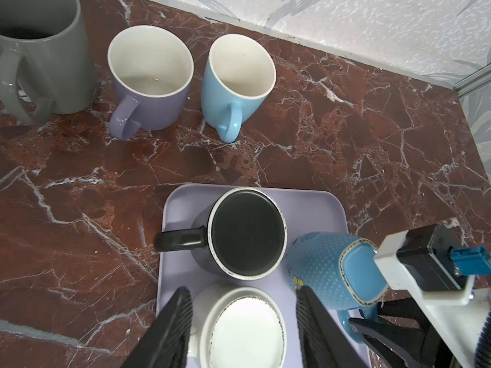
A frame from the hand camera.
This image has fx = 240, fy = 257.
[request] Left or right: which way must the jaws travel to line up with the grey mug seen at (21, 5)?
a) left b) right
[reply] a) left
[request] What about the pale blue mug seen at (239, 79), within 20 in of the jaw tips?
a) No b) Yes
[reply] b) Yes
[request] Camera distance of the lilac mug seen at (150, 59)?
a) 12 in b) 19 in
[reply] a) 12 in
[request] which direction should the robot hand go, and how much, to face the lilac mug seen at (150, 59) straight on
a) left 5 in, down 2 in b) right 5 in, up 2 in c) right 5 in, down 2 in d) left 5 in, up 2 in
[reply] d) left 5 in, up 2 in
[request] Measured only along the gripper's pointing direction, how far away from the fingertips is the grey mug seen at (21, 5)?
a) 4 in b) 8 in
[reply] b) 8 in
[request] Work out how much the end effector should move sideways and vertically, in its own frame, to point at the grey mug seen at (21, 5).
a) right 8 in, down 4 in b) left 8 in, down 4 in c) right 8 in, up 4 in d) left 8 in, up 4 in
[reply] d) left 8 in, up 4 in
